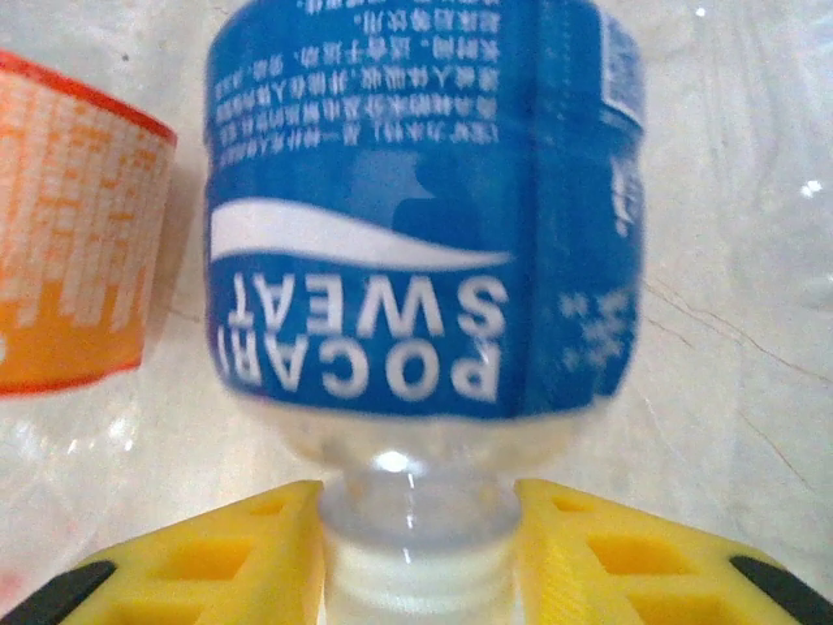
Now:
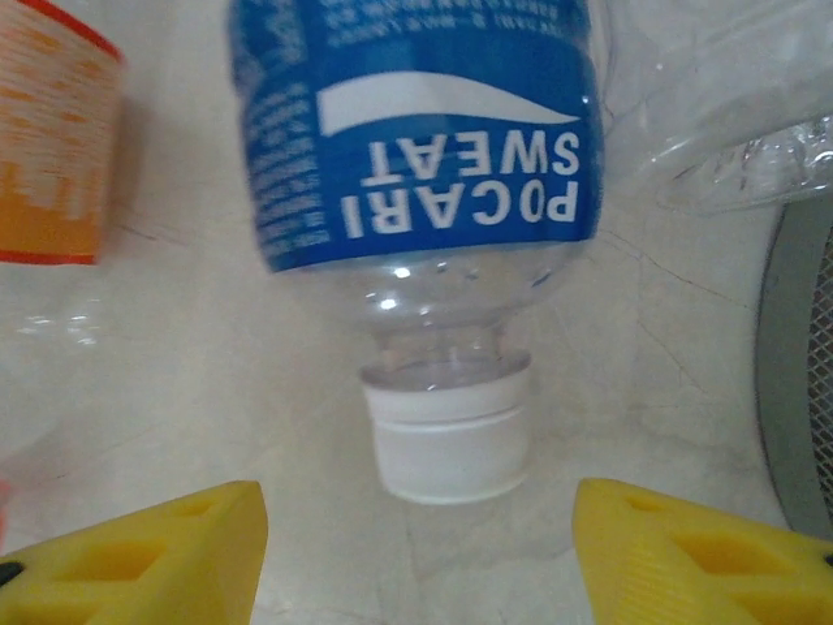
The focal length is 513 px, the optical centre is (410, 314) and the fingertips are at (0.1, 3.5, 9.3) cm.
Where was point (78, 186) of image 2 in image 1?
[126, 291]
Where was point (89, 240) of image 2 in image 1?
[134, 345]
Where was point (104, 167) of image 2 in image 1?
[152, 259]
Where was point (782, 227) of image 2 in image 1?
out of view
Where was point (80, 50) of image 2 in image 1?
[131, 139]
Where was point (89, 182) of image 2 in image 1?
[137, 284]
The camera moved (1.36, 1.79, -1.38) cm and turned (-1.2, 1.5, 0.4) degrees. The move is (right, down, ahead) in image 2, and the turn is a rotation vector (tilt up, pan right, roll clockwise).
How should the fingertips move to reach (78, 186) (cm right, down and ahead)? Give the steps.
Match in image 1: (126, 291)
Lens distortion: small
Without the rotation = (126, 291) rotated by (1.2, -1.5, -0.4) degrees = (108, 282)
Disparity in y = 282 - 186 = 96 px
Pixels from centre = 282 - 314 = -32 px
Depth = (focal length * move down - pixels from centre * move ahead) / disparity = (513 * 1.79 - (-32) * (-1.38)) / 96 = (918.27 - 44.16) / 96 = 874.11 / 96 = 9.1 cm
Right of the camera = (x - centre x) * depth / focal length = (78 - 410) * 9.1 / 513 = -5.9 cm
Down from the camera = (y - centre y) * depth / focal length = (186 - 314) * 9.1 / 513 = -2.3 cm
From the fingertips = (right, down, depth) - fingertips = (-5.9, -2.3, 9.1) - (0.1, 3.5, 9.3) = (-6.0, -5.8, -0.2) cm
If I closed now, would that point be between the fingertips? no
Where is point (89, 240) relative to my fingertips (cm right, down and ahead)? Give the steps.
Match in image 1: (134, 345)
Lens distortion: small
Without the rotation = (134, 345) rotated by (1.2, -1.5, -0.4) degrees = (117, 337)
Disparity in y = 337 - 240 = 97 px
Pixels from centre = 337 - 314 = 23 px
Depth = (focal length * move down - pixels from centre * move ahead) / disparity = (513 * 1.79 - 23 * (-1.38)) / 97 = (918.27 - (-31.74)) / 97 = 950.01 / 97 = 9.8 cm
Right of the camera = (x - centre x) * depth / focal length = (89 - 410) * 9.8 / 513 = -6.1 cm
Down from the camera = (y - centre y) * depth / focal length = (240 - 314) * 9.8 / 513 = -1.4 cm
From the fingertips = (right, down, depth) - fingertips = (-6.1, -1.4, 9.8) - (0.1, 3.5, 9.3) = (-6.2, -4.9, 0.5) cm
If I closed now, would that point be between the fingertips? no
